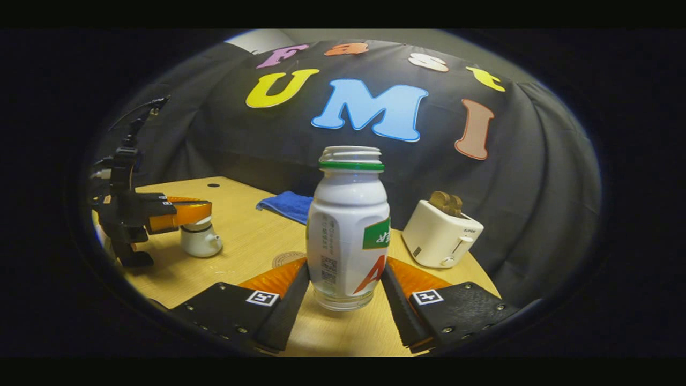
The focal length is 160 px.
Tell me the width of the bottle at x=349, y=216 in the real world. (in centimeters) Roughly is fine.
Around 6 cm
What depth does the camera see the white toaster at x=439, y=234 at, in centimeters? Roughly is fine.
Around 28 cm
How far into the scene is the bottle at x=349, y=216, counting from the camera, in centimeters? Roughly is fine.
Around 9 cm
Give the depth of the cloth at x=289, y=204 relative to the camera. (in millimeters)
Around 464 mm
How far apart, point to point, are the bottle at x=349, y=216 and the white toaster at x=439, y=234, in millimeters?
Around 279 mm
